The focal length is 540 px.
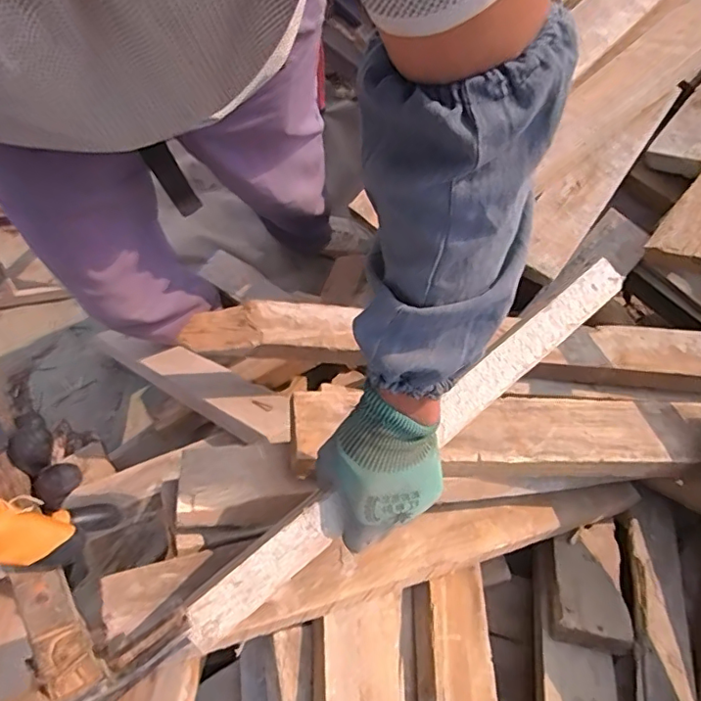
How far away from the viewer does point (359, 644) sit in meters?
0.56

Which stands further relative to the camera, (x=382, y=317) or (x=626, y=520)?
(x=626, y=520)

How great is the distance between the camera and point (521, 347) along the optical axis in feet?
1.68

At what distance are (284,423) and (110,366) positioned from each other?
0.62 metres

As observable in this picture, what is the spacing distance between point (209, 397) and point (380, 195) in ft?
1.98

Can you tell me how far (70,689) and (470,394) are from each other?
1.229ft

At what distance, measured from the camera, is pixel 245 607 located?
0.44m

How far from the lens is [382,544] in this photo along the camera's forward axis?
60.0 centimetres

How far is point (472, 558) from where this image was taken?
0.62 meters

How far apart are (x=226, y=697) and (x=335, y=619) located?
21.7cm

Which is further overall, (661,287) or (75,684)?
(661,287)

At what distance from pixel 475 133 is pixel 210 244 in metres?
1.08

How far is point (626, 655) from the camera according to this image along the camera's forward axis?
0.63 metres

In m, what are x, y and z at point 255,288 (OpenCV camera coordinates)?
(-0.202, -0.132, 1.155)

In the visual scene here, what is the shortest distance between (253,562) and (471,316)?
10.53 inches

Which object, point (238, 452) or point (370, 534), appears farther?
point (238, 452)

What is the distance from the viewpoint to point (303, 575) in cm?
54.7

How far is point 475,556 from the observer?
2.026ft

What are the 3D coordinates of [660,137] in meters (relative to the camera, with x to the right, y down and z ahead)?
(0.445, -0.306, 0.781)

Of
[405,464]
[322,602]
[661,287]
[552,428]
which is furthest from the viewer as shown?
[661,287]

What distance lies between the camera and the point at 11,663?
0.71 metres

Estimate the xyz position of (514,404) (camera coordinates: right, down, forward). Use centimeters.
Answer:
(18.9, 6.3, 62.9)

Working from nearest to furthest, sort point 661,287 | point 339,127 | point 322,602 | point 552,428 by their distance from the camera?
point 322,602 < point 552,428 < point 661,287 < point 339,127
